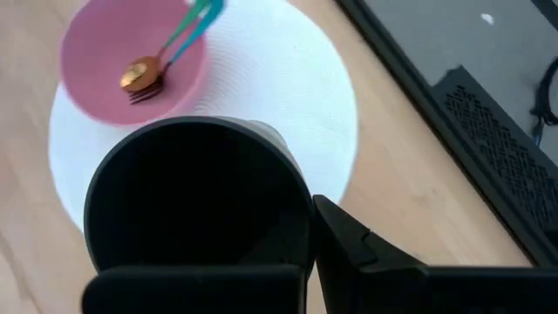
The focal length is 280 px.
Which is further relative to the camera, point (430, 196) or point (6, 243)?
point (6, 243)

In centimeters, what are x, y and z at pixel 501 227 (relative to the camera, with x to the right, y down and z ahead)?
(22.3, 6.9, 28.1)

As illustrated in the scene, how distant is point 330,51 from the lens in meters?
0.31

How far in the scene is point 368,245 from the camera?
6.5 centimetres

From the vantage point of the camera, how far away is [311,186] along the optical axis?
0.30 metres

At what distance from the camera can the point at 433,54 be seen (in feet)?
0.99

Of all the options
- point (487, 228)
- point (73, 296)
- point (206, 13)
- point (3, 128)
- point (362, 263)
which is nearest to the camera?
point (362, 263)

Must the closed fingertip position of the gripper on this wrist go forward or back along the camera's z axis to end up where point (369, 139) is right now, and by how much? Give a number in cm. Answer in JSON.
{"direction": "forward", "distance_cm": 18.8}

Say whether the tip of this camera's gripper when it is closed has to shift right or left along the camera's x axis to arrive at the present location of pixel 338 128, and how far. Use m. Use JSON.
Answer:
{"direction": "right", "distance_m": 0.052}

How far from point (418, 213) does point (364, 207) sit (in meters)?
0.06

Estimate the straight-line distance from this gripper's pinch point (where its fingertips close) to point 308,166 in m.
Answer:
0.19

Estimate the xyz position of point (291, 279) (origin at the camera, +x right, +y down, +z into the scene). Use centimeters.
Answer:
(0.1, 1.5, 3.4)

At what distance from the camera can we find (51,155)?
0.34m

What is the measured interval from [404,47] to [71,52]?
0.35 meters

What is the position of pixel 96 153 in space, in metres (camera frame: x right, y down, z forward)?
(-0.222, -0.005, 0.337)

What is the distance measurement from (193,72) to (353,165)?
0.666 ft

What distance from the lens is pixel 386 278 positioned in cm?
4.5

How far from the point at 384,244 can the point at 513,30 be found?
0.37 meters

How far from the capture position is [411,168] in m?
0.29

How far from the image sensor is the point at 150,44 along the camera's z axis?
1.057ft

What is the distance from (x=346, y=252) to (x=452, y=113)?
0.29 meters

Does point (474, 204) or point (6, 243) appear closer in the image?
point (474, 204)

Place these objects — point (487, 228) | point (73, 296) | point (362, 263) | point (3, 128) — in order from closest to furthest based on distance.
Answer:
point (362, 263) → point (487, 228) → point (73, 296) → point (3, 128)

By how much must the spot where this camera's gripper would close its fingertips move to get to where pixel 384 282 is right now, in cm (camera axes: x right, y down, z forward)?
(0.6, 0.2, -6.4)

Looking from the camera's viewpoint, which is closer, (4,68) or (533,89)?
(533,89)

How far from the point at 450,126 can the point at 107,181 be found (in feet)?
1.02

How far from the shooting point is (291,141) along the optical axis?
305 millimetres
